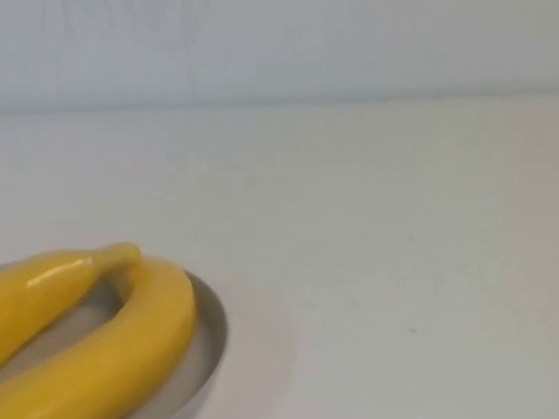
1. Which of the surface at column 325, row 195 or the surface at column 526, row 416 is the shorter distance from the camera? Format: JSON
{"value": "surface at column 526, row 416"}
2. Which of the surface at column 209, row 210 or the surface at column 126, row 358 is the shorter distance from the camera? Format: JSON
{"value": "surface at column 126, row 358"}
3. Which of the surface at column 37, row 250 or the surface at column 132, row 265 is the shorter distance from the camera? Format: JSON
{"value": "surface at column 132, row 265"}
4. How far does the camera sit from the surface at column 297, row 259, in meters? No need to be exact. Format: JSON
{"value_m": 0.52}
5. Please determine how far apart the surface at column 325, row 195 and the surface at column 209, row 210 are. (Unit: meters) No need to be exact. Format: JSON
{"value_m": 0.08}
